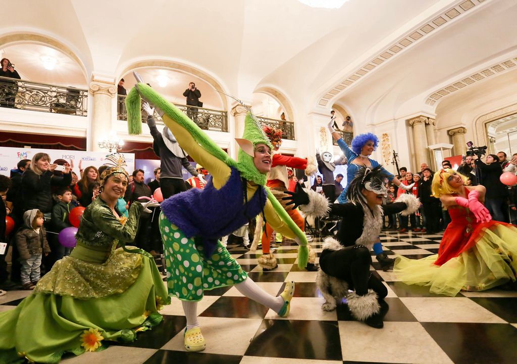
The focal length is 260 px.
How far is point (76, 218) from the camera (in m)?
2.896
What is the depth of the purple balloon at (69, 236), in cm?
271.9
